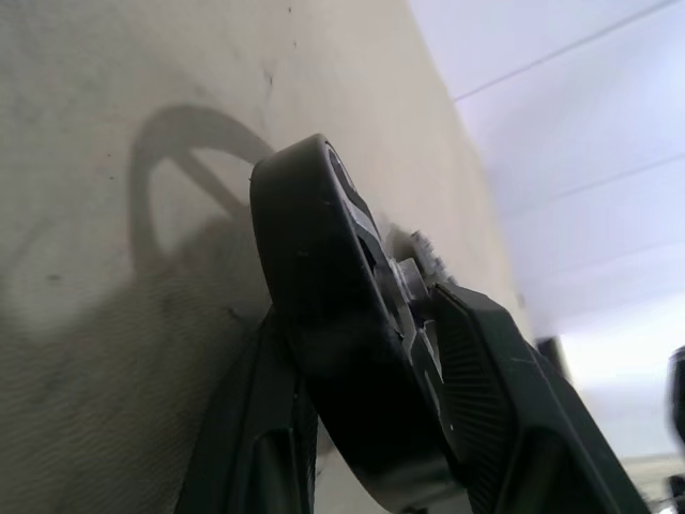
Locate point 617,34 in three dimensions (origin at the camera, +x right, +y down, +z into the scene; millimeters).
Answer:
(405, -332, 610)

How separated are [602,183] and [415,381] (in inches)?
37.85

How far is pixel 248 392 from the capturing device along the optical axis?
6.5cm

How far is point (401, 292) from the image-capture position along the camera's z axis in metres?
0.10

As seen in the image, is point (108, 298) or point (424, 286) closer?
point (108, 298)

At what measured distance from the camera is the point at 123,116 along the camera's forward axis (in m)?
0.08

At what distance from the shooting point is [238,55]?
0.12 meters

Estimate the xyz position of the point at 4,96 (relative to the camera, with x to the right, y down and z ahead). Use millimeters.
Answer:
(-51, -24, 62)

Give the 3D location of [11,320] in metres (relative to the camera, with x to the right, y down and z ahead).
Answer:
(-0.046, 0.009, 0.058)

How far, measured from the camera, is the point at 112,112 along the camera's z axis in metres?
0.08

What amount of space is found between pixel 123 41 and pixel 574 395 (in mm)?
106

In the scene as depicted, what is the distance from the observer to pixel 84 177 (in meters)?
0.07

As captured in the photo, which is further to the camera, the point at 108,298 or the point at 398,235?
the point at 398,235

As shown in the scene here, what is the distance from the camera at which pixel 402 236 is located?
0.23 metres

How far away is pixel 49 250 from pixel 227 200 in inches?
1.76

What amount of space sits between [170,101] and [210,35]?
0.108 feet

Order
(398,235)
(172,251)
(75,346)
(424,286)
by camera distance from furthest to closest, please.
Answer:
(398,235), (424,286), (172,251), (75,346)

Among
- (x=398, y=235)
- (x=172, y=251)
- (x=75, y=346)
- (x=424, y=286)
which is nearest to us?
(x=75, y=346)

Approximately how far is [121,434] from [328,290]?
4.0cm

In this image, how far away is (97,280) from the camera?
0.227 feet

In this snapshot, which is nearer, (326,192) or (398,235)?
(326,192)

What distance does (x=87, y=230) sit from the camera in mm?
70

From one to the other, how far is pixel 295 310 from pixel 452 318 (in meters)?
0.03
